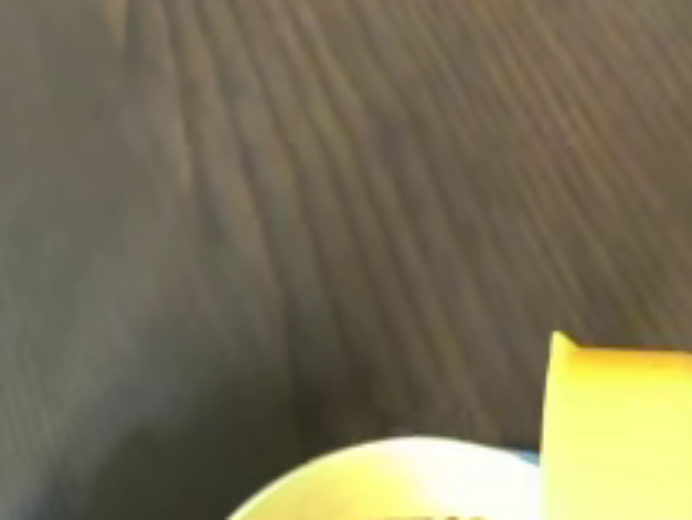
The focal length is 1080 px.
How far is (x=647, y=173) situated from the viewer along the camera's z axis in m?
0.344

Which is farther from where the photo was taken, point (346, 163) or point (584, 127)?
point (346, 163)

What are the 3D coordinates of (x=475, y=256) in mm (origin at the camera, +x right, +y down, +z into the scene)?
(43, -1, 352)

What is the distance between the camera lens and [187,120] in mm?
413

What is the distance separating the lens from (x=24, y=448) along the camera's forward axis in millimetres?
378

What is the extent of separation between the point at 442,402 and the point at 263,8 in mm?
176

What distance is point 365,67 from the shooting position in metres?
0.397

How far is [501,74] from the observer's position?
37.8cm

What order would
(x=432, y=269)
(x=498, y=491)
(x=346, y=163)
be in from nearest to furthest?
(x=498, y=491)
(x=432, y=269)
(x=346, y=163)

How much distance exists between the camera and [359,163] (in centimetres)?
38.1

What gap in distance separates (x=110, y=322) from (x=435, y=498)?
0.166 m

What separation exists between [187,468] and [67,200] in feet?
0.389

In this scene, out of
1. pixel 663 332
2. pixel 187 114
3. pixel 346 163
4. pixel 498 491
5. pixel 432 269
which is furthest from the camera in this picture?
pixel 187 114

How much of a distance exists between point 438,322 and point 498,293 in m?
0.022

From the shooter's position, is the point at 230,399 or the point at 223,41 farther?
the point at 223,41

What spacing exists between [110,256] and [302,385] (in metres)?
0.092

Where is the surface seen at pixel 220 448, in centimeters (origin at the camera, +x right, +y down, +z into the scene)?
(-3.9, 6.1, 35.4)

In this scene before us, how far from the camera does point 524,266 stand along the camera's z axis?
345 mm

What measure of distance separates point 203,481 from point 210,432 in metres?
0.016

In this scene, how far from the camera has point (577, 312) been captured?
333mm

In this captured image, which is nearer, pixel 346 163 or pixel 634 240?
pixel 634 240

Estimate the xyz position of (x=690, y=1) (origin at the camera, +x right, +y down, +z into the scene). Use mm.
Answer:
(120, -90, 365)

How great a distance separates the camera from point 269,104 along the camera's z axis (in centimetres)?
40.4
